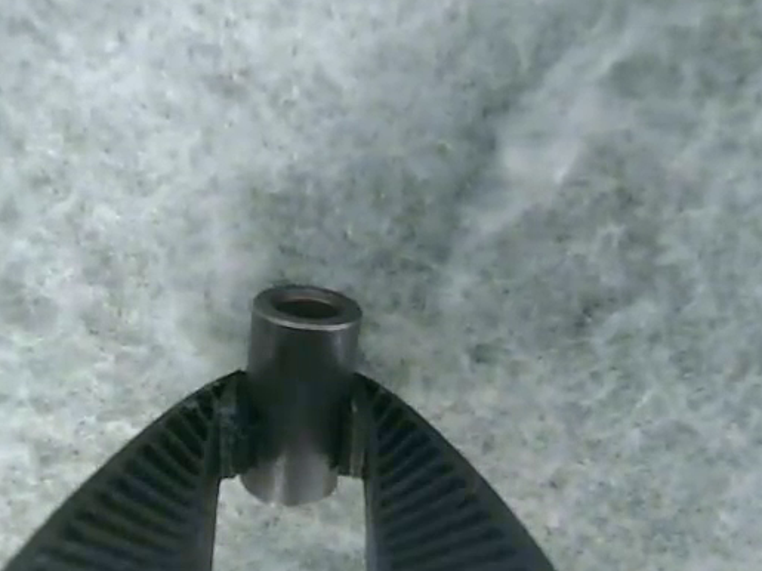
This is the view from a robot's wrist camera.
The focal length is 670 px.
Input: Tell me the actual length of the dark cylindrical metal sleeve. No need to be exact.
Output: Measured along its longest side, the dark cylindrical metal sleeve is about 4 centimeters.
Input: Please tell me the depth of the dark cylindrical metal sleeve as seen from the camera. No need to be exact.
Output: The image puts the dark cylindrical metal sleeve at a depth of 11 centimeters.
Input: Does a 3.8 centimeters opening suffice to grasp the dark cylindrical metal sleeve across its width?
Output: yes
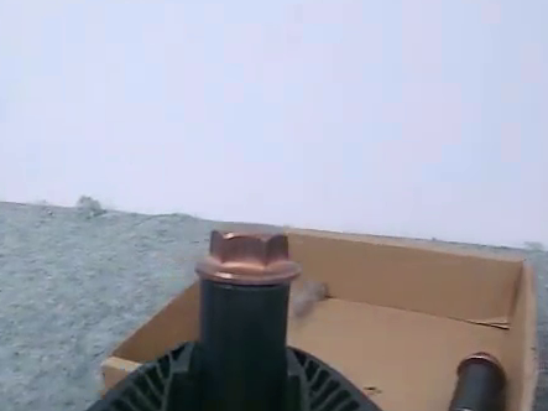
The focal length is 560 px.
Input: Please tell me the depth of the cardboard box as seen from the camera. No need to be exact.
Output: The image puts the cardboard box at a depth of 33 centimeters.
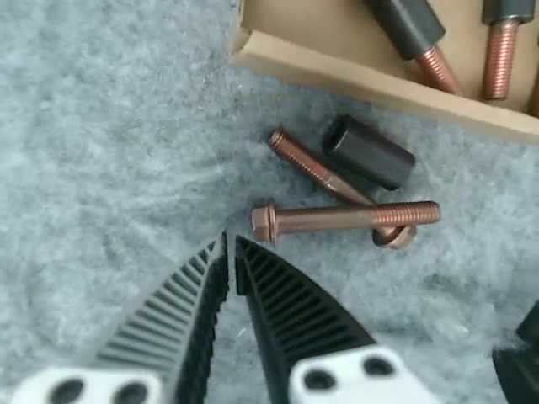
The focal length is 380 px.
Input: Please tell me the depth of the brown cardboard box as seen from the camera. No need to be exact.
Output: The image puts the brown cardboard box at a depth of 15 centimeters.
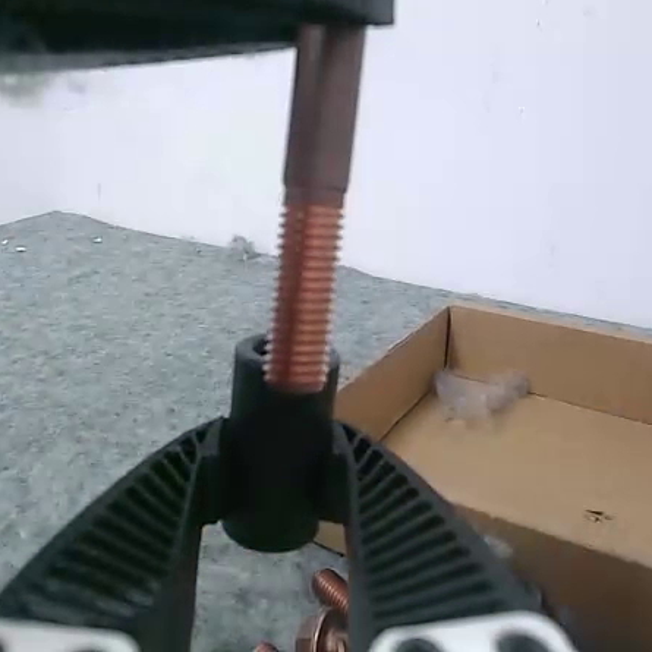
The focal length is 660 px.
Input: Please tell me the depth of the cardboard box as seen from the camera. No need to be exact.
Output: The image puts the cardboard box at a depth of 27 centimeters.
